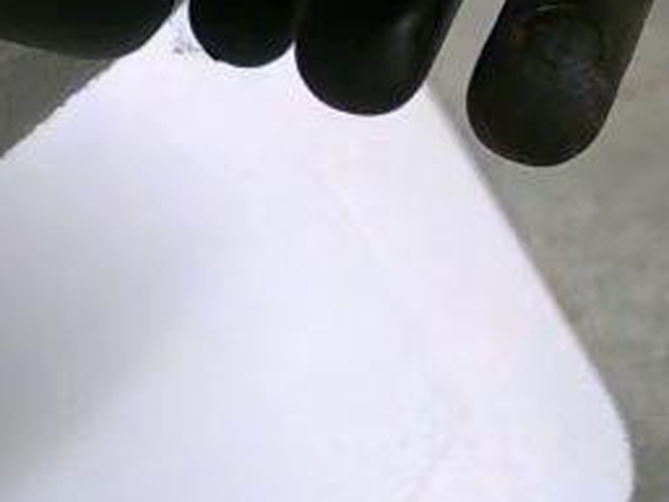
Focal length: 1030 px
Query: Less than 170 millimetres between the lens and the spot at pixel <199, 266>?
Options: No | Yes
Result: No
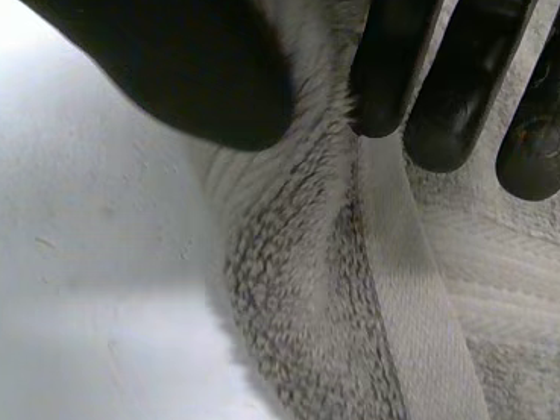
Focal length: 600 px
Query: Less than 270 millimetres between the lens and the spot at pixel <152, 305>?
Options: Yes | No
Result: Yes
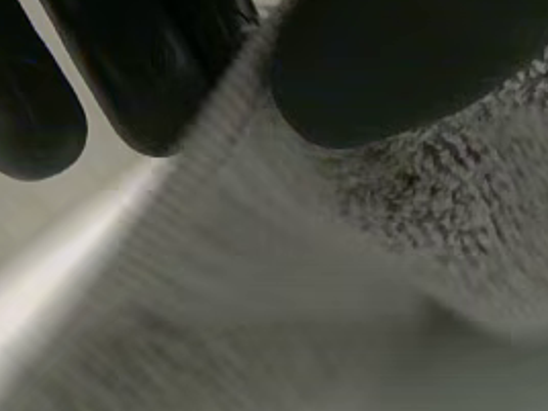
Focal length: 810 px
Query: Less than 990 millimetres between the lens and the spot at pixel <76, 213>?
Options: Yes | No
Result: Yes
